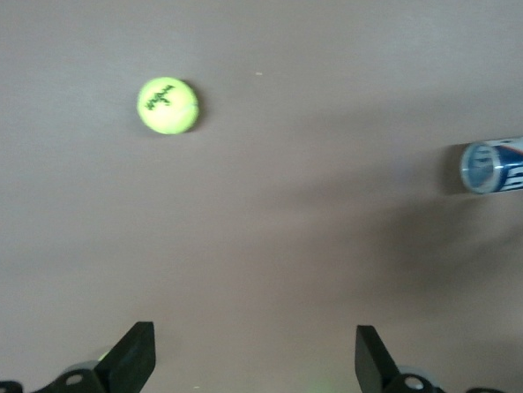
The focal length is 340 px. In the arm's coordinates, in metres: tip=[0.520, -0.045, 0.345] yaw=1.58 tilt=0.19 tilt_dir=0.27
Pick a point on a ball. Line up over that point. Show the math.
Ball: pixel (167, 102)
Spot straight below the gripper: (257, 192)
Error right in the picture ≈ -0.101 m
Error up in the picture ≈ 0.124 m
Picture right, in the arm's axes = (cos(yaw), sin(yaw)) = (cos(1.58), sin(1.58)) = (-0.009, 1.000)
Picture up, in the arm's axes = (-sin(yaw), cos(yaw)) = (-1.000, -0.009)
Move = error right × picture right + error up × picture up = -0.101 × (-0.009, 1.000) + 0.124 × (-1.000, -0.009) = (-0.123, -0.102) m
New position = tip + move = (0.520, -0.045) + (-0.123, -0.102) = (0.397, -0.147) m
Distance to move = √((-0.123)² + (-0.102)²) = 0.160 m
Lined up before moving (within 0.02 m)? 0.160 ≥ 0.02, so no
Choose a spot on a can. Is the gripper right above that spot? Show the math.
Can: pixel (514, 162)
Spot straight below the gripper: (257, 192)
Error right in the picture ≈ 0.336 m
Error up in the picture ≈ 0.044 m
Picture right, in the arm's axes = (cos(yaw), sin(yaw)) = (cos(1.58), sin(1.58)) = (-0.009, 1.000)
Picture up, in the arm's axes = (-sin(yaw), cos(yaw)) = (-1.000, -0.009)
Move = error right × picture right + error up × picture up = 0.336 × (-0.009, 1.000) + 0.044 × (-1.000, -0.009) = (-0.047, 0.336) m
New position = tip + move = (0.520, -0.045) + (-0.047, 0.336) = (0.473, 0.291) m
Distance to move = √((-0.047)² + 0.336²) = 0.339 m
Lined up (within 0.02 m)? 0.339 ≥ 0.02, so no
